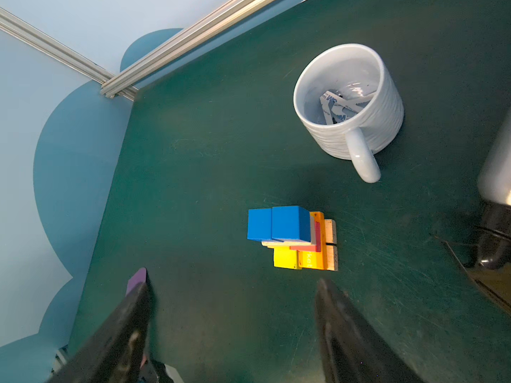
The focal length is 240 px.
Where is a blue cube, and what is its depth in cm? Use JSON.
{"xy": [290, 221], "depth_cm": 23.1}
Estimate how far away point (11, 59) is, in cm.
60.2
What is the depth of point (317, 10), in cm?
40.3
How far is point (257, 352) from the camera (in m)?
0.300
